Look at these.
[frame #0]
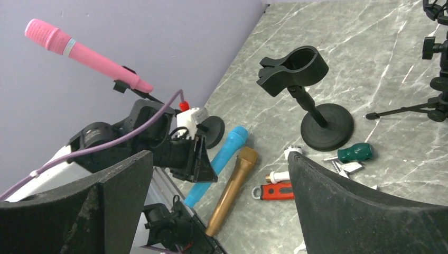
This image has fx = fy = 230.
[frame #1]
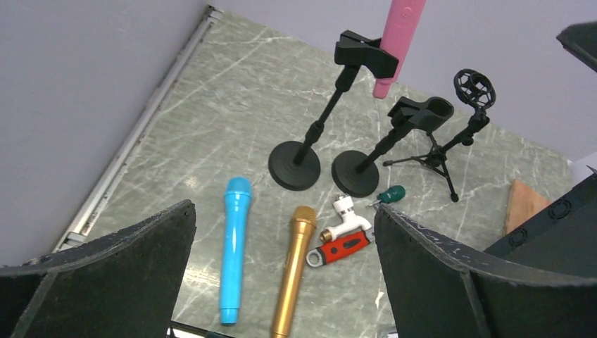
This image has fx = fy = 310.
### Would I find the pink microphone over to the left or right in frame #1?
Right

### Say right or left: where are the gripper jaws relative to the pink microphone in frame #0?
Right

